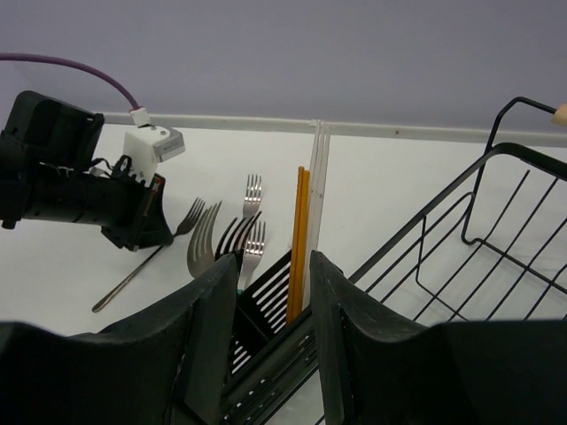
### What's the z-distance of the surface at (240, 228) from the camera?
The surface at (240, 228) sits about 511 mm away.

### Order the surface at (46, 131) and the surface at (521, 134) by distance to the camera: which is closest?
The surface at (46, 131) is in front.

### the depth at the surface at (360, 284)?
Around 434 mm.

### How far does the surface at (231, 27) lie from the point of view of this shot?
Close to 532 mm.

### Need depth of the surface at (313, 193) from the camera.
I'd estimate 264 mm.

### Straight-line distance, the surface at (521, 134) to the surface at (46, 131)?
They're about 631 mm apart.

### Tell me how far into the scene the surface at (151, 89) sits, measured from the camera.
Depth: 683 mm.

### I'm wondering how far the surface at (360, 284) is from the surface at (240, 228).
Best guess: 188 mm.

